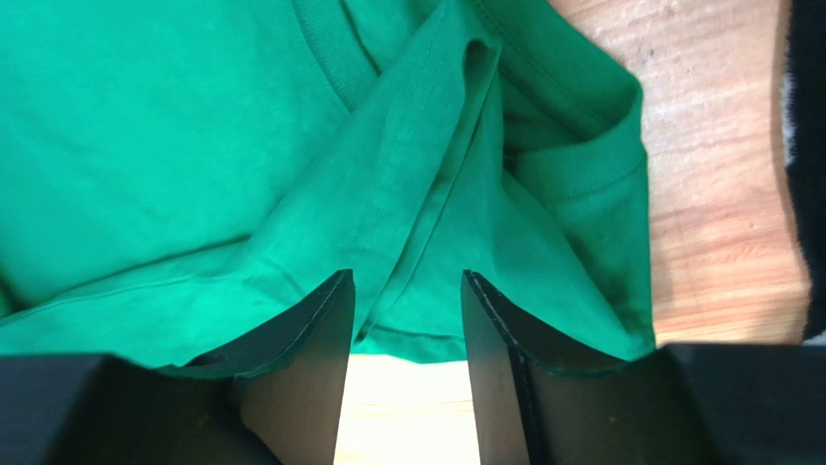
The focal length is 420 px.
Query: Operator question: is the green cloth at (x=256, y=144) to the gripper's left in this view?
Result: yes
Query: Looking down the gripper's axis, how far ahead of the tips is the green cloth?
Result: 7.9 cm
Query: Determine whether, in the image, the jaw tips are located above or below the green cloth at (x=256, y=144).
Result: below
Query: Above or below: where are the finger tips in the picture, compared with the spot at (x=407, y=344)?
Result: above
